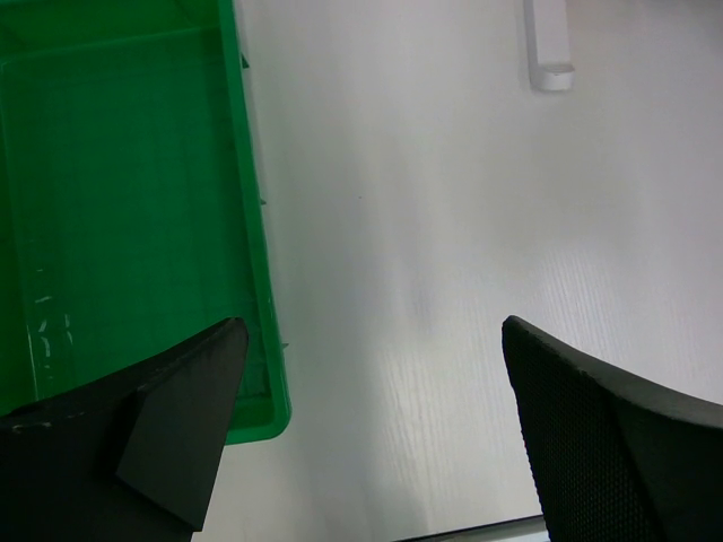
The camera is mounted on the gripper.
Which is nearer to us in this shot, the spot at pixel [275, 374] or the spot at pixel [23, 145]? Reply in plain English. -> The spot at pixel [275, 374] is closer.
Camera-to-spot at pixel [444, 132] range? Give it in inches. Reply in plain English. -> Close to 15.6 inches.
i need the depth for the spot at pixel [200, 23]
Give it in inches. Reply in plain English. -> Maybe 15.2 inches.
